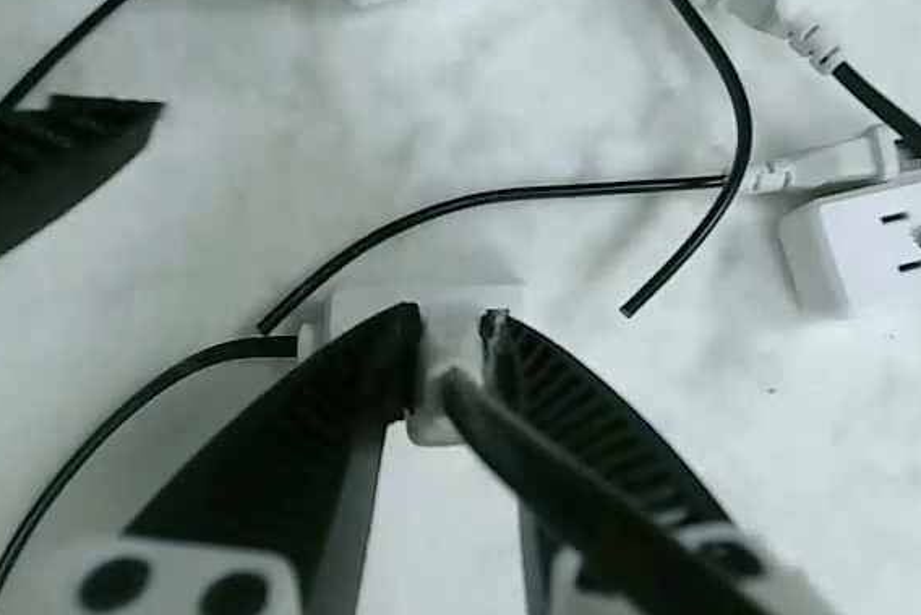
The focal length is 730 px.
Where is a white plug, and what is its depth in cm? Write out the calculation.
Position in the image: (895, 242)
Edges: (875, 187), (898, 302)
Size in the image = sqrt((898 - 875)^2 + (302 - 187)^2) = 117 px
Actual size: about 2.8 cm
Distance = focal length * actual size / size in the image = 730 * 2.8 / 117 = 17.5 cm
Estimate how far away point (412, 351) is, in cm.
12.6
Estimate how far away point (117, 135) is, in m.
0.102
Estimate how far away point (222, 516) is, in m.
0.083
